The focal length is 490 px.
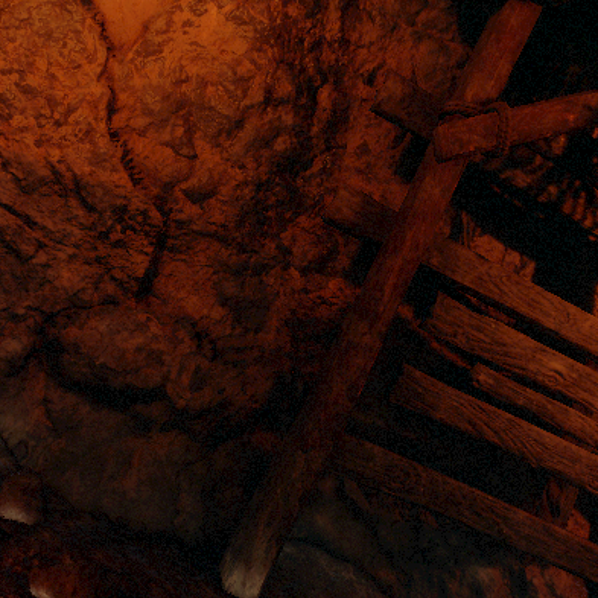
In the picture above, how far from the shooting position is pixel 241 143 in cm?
305

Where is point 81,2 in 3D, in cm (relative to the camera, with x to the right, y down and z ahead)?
(-137, -186, 288)

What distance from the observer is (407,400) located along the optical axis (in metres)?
3.09

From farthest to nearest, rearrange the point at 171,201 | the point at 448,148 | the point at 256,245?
the point at 256,245, the point at 171,201, the point at 448,148

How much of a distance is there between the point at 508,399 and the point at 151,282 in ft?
7.91

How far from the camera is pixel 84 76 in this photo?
2821 mm

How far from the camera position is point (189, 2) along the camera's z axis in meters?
2.93

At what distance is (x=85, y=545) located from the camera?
2548 millimetres

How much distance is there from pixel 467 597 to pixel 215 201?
10.5 ft

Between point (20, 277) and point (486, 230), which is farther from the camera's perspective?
point (486, 230)

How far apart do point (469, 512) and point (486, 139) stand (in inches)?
89.9

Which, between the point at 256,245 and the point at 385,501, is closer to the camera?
the point at 256,245

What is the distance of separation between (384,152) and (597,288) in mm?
1837

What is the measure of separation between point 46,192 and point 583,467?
3.90 metres

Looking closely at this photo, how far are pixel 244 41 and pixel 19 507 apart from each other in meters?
2.97

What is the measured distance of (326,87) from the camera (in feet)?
10.4

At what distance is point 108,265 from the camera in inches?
120

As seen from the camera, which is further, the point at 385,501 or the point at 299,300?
the point at 385,501

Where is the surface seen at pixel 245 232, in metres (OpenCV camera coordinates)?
(-0.36, -0.45, 3.17)

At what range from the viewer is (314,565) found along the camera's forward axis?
3.48 meters

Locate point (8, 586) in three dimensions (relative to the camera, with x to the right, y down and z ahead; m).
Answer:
(-1.23, 1.20, 1.99)

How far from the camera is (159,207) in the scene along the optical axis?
2.96 metres

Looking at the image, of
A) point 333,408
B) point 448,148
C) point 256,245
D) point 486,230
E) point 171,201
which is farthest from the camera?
point 486,230
